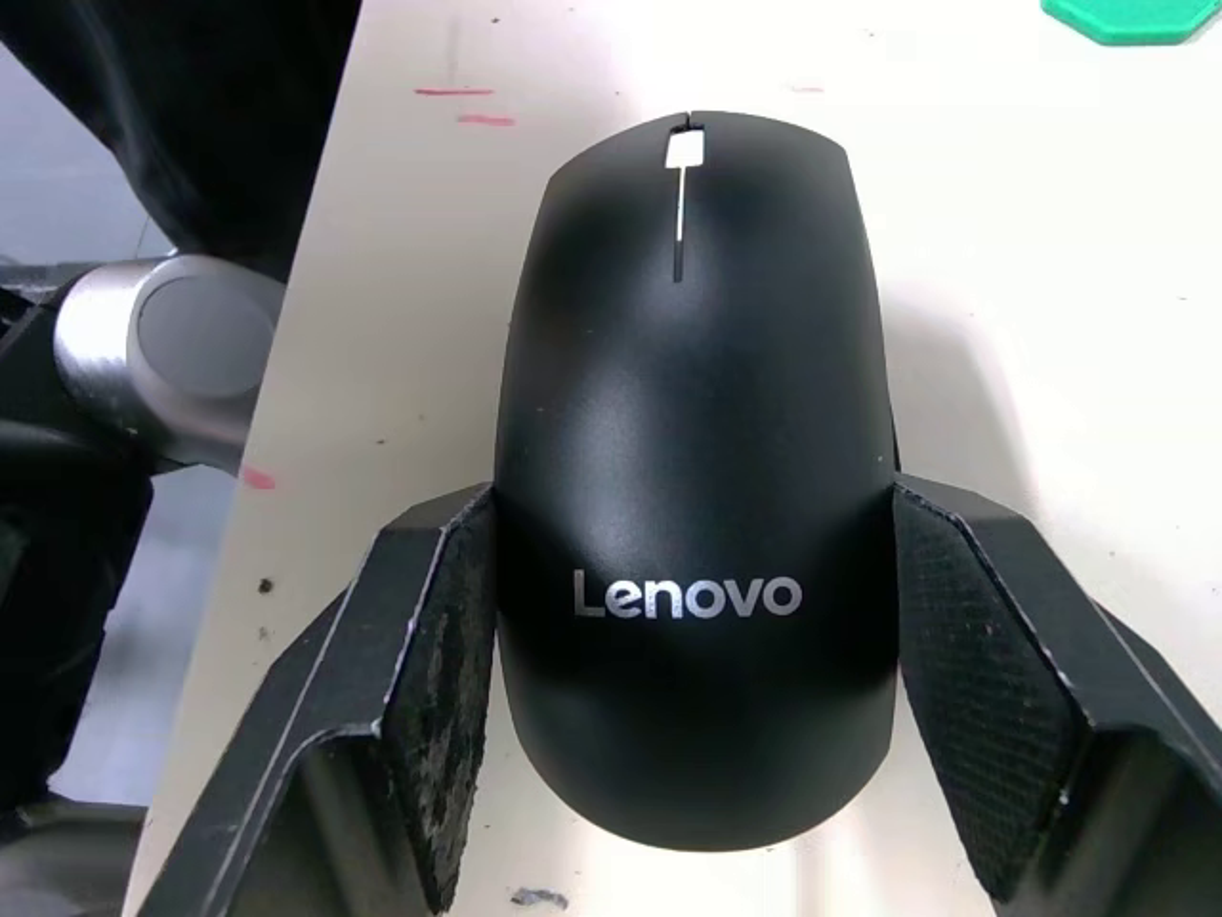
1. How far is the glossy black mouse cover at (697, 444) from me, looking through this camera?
I'd estimate 8.7cm.
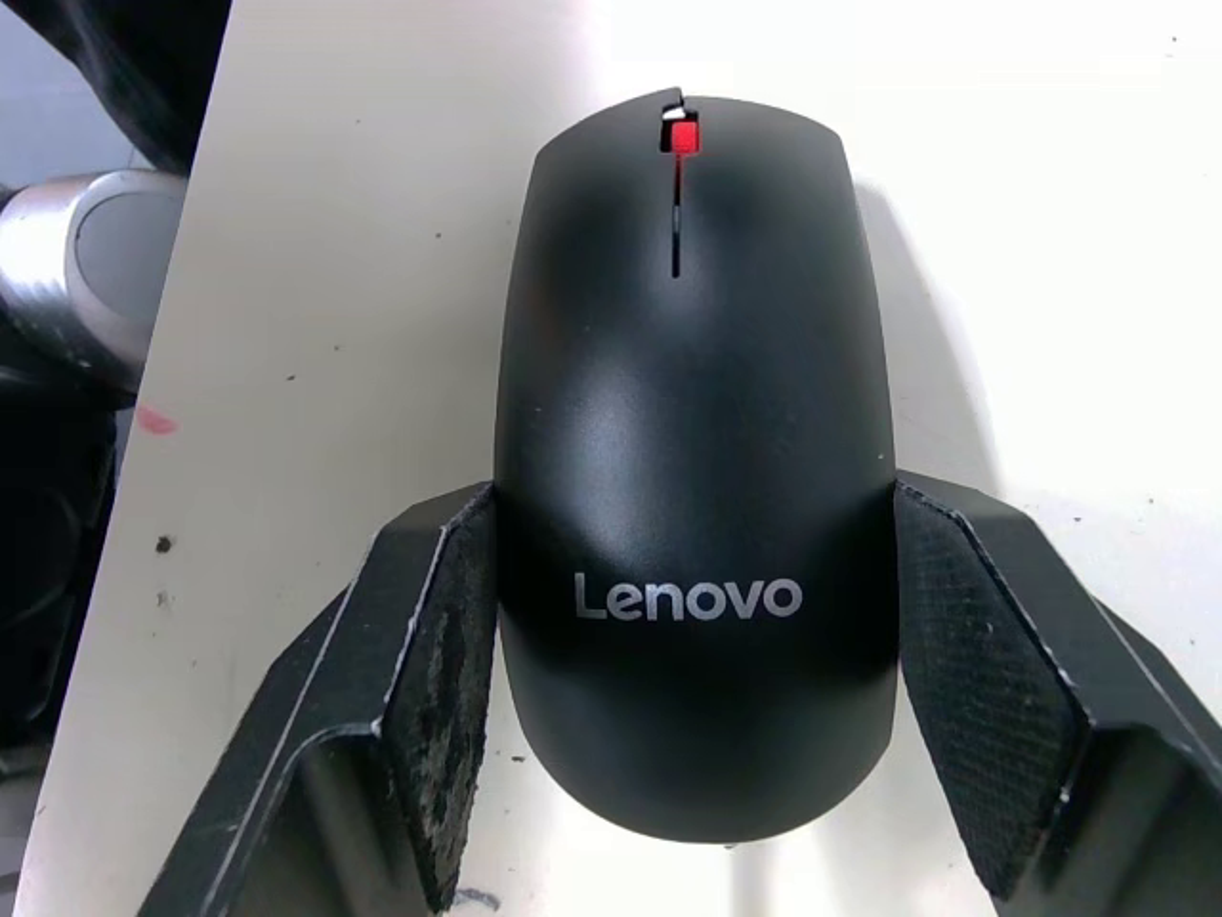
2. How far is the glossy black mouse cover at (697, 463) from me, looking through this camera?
I'd estimate 8.5cm.
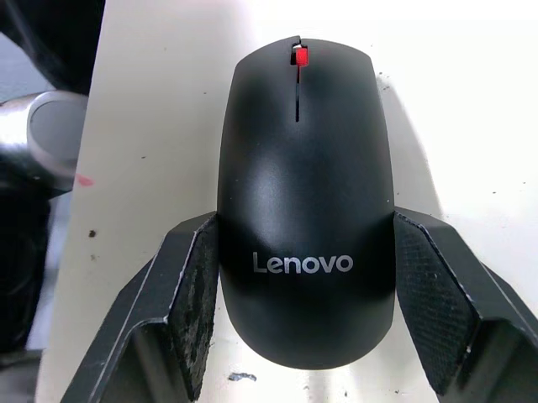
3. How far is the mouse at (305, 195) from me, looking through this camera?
I'd estimate 8.6cm.
